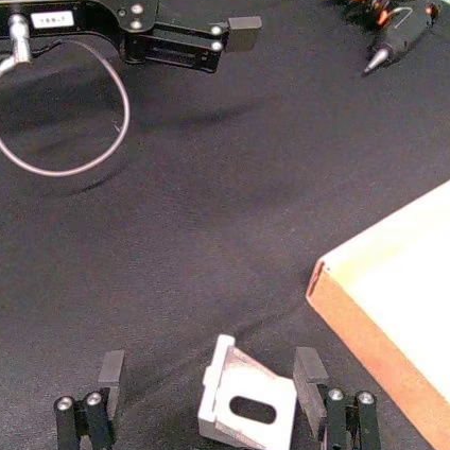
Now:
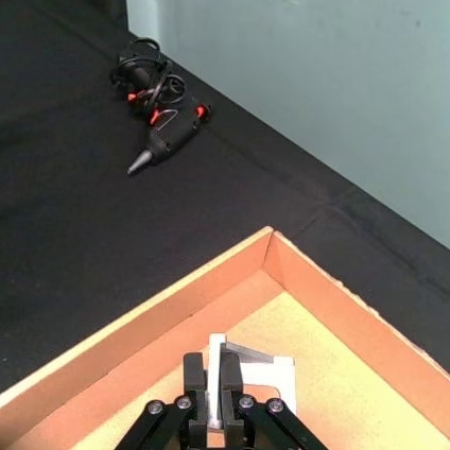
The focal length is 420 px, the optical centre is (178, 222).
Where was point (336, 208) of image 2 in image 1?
out of view
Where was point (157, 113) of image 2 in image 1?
[386, 12]
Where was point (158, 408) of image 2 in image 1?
on the gripper
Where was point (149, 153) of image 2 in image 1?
[385, 52]
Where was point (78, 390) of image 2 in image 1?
[382, 258]
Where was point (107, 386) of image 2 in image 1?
[405, 260]
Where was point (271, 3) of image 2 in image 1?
out of view
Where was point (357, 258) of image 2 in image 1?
out of view
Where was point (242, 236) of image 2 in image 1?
out of view
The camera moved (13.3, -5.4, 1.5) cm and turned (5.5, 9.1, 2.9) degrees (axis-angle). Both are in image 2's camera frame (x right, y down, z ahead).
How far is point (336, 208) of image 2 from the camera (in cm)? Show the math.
Same point in image 1: out of view, so can't triangulate
Depth by eye ≈ 34.9 cm
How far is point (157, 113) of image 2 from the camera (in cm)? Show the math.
Same point in image 1: (386, 12)
Lens distortion: small
Without the rotation = (386, 12) rotated by (-5.5, -9.1, -2.9) degrees = (293, 63)
Shift in x = 293 − 157 = 136 px
Pixels from centre = 293 − 178 = 115 px
Depth = (focal length × move right − pixels from centre × move ahead) ÷ shift = (420 × 13.3 − 115 × 1.5) ÷ 136 = (5586 − 172.5) ÷ 136 = 5413.5 ÷ 136 = 39.8 cm
